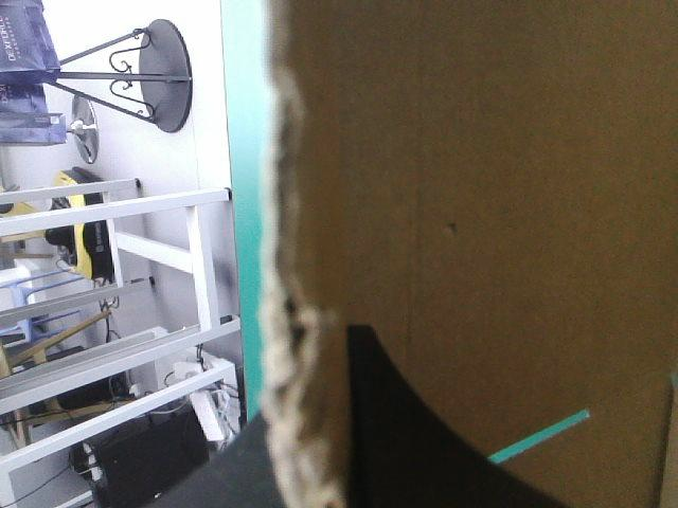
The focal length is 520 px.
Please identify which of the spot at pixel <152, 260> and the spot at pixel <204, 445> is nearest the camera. the spot at pixel <204, 445>
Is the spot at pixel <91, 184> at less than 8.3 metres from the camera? yes
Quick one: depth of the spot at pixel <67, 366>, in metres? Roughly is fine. ~2.2 metres
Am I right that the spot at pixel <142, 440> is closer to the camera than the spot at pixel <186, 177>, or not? yes
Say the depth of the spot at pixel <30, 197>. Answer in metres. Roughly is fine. ~3.3 metres
